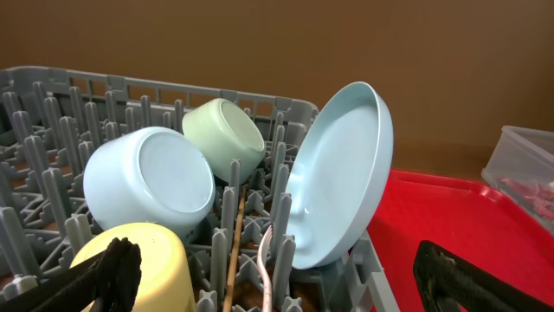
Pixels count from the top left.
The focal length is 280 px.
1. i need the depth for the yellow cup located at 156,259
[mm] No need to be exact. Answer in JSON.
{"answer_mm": 151}
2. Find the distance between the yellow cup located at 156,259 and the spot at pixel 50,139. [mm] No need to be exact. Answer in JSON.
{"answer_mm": 383}
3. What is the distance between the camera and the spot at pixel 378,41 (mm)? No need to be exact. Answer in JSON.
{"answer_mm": 555}
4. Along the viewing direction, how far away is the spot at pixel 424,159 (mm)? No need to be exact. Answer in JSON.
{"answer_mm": 578}
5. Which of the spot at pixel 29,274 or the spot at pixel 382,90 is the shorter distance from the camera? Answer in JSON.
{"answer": "spot at pixel 29,274"}
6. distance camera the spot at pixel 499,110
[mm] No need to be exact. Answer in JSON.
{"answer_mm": 648}
